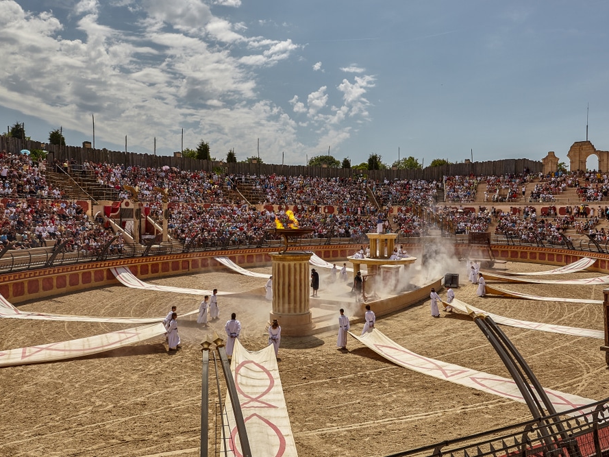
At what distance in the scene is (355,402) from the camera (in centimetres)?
920

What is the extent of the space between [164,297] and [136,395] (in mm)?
11929

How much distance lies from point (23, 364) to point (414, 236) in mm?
35266

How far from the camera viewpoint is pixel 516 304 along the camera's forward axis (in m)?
19.2

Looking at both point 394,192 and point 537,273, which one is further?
point 394,192

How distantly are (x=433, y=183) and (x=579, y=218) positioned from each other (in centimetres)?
1903

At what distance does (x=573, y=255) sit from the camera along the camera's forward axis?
32009 mm

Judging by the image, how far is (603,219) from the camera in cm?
3592

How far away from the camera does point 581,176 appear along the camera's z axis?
43448 mm

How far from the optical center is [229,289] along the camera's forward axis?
78.2 ft

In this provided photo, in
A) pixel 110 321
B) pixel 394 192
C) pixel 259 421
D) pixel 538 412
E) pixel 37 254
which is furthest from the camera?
pixel 394 192

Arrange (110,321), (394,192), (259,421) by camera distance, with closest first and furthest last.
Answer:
(259,421)
(110,321)
(394,192)

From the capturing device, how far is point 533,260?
116 feet

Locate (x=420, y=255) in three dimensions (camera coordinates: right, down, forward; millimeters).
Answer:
(10124, 2397, 37577)

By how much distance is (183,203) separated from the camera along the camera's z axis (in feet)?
124

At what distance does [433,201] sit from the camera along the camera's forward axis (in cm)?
5061

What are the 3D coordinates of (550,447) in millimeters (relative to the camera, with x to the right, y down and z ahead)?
(2965, 2643, 5136)

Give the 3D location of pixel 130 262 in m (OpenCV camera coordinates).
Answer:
(-10.33, 2.04, 26.12)

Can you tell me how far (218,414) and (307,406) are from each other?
5.92 ft

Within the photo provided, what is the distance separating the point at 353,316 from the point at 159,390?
9.17 m

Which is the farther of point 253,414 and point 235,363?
point 235,363

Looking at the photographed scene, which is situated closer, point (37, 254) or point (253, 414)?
point (253, 414)

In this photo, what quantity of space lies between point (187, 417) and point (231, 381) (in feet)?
15.9
